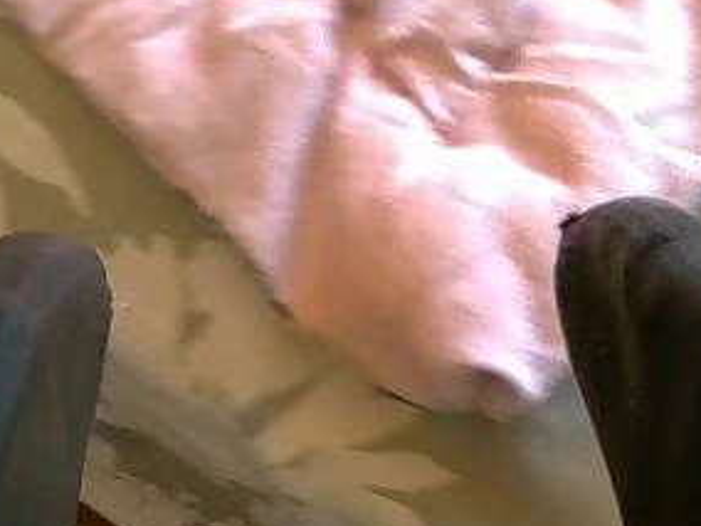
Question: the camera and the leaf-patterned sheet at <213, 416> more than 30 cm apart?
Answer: No

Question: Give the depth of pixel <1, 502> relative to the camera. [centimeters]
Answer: 6

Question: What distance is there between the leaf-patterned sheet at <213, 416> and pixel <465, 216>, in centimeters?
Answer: 8

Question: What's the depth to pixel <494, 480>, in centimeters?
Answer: 19

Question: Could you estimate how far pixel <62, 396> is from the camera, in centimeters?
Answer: 8

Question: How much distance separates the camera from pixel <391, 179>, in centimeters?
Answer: 18

